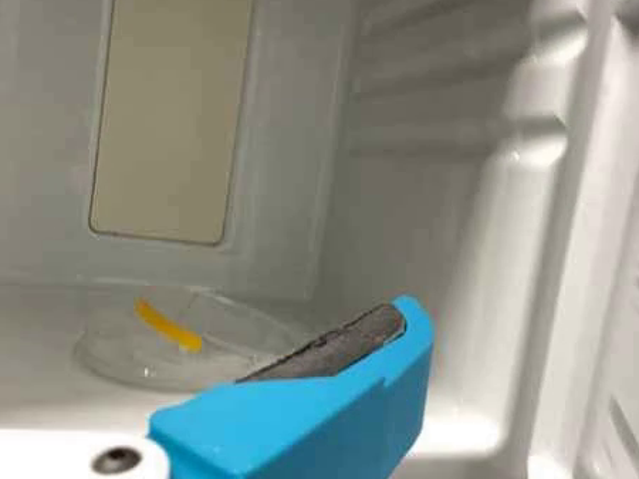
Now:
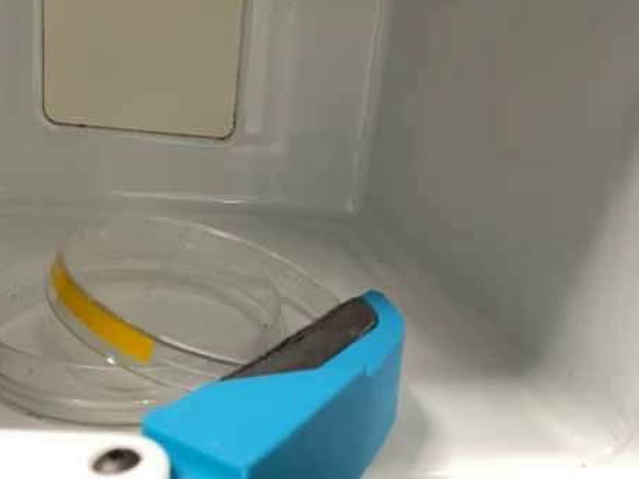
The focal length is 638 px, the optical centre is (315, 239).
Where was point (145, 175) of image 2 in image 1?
[157, 269]
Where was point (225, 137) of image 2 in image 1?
[215, 243]
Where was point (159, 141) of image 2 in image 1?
[169, 245]
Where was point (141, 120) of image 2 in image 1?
[157, 230]
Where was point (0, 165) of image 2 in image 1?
[53, 260]
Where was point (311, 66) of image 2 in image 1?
[278, 196]
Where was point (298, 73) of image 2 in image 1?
[269, 200]
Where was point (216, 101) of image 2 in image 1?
[211, 218]
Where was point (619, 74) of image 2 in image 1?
[454, 203]
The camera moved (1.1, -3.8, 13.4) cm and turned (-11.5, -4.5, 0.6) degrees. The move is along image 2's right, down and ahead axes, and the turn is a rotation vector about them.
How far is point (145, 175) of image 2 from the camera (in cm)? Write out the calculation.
Same point in image 1: (157, 269)
Lens distortion: small
Corrected for the turn = (157, 269) rotated by (11.5, 4.5, -0.6) degrees = (208, 142)
Disparity in x = 208 - 145 = 63 px
Pixels from centre = 208 - 315 = -107 px
Depth = (focal length * move right - pixels from centre * move ahead) / disparity = (638 * 1.1 - (-107) * 13.4) / 63 = (701.8 - (-1433.8)) / 63 = 2135.6 / 63 = 33.9 cm
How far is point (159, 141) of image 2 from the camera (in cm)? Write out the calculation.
Same point in image 1: (169, 245)
Lens distortion: small
Corrected for the turn = (169, 245) rotated by (11.5, 4.5, -0.6) degrees = (218, 118)
Disparity in x = 218 - 159 = 59 px
Pixels from centre = 218 - 315 = -97 px
Depth = (focal length * move right - pixels from centre * move ahead) / disparity = (638 * 1.1 - (-97) * 13.4) / 59 = (701.8 - (-1299.8)) / 59 = 2001.6 / 59 = 33.9 cm
